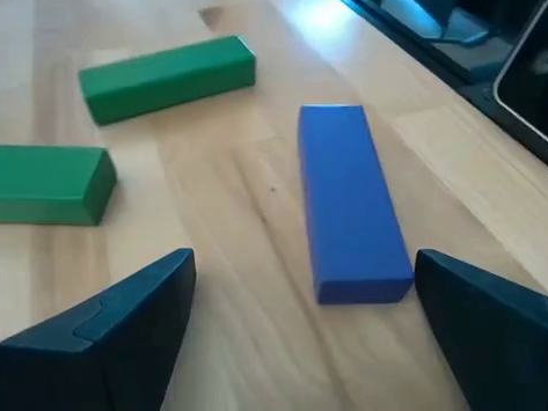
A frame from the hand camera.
- What direction, left or right, puts the gripper in line with the blue block?
- Right.
- on the wrist cam picture how far up or down is the blue block from where the fingers aim
Report lengths in cm.
- Up 1.7 cm.
- What's the z-distance of the blue block from the camera, in cm?
- 11.4 cm.
